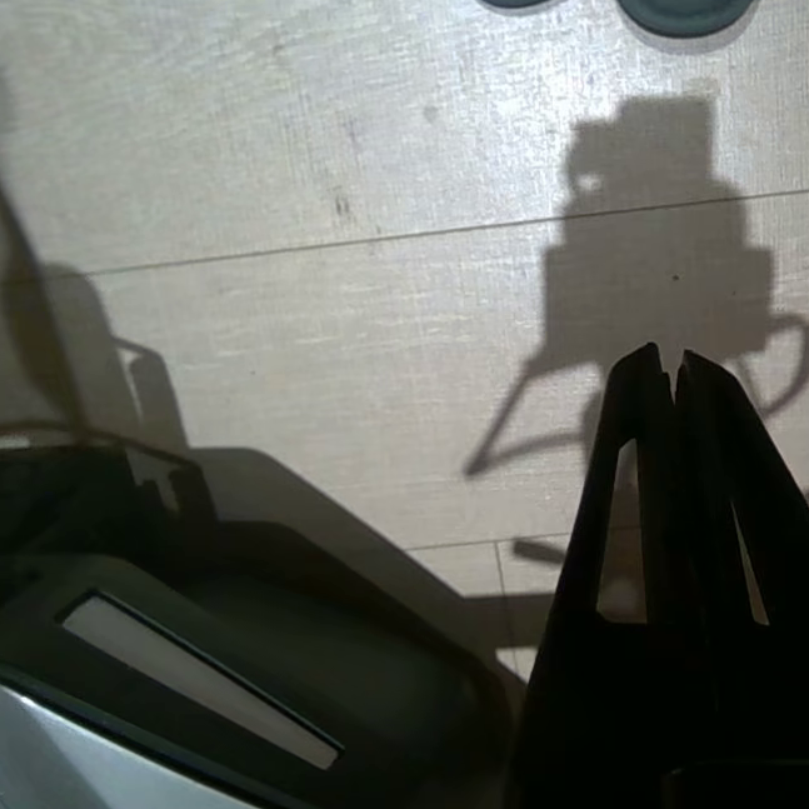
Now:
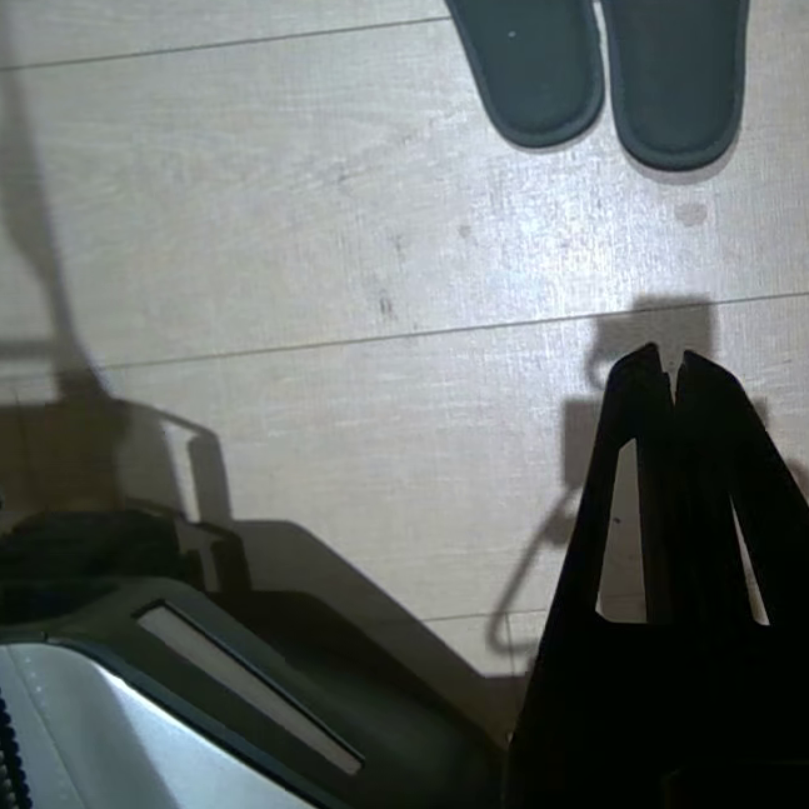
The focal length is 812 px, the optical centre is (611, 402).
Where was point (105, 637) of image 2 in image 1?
[20, 657]
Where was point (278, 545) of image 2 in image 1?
[242, 474]
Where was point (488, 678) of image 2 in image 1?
[476, 601]
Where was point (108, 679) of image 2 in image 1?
[27, 705]
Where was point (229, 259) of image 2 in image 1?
[151, 151]
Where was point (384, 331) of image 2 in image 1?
[342, 236]
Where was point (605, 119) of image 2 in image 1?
out of view
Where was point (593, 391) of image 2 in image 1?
[586, 304]
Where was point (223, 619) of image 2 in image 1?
[170, 600]
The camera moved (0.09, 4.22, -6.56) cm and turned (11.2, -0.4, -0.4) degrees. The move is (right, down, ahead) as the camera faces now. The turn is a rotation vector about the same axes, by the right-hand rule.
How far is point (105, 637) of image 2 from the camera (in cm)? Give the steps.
Match in image 1: (20, 657)
Lens distortion: too large to triangulate
Depth ≈ 31.4 cm
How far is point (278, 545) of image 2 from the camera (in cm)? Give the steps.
Match in image 1: (242, 474)
Lens distortion: small
Corrected for the turn = (242, 474) rotated by (-11.2, 0.4, 0.4) degrees = (234, 636)
Shift in y = 636 - 545 = 91 px
Pixels from centre = 636 - 402 = 234 px
Depth = (focal length * move down - pixels from centre * move ahead) / shift = (812 * 4.22 - 234 * (-6.56)) / 91 = (3426.64 - (-1535.04)) / 91 = 4961.68 / 91 = 54.5 cm
